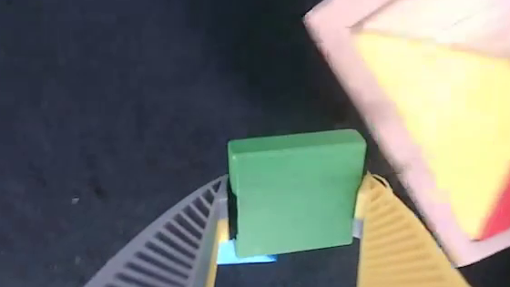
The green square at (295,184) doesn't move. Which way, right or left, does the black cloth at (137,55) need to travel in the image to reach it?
right
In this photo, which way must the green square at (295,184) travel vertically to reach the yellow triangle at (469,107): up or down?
up
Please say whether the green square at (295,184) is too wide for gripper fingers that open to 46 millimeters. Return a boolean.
False
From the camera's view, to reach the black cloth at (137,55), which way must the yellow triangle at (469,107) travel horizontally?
left
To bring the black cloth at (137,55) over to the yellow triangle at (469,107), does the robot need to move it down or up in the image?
down
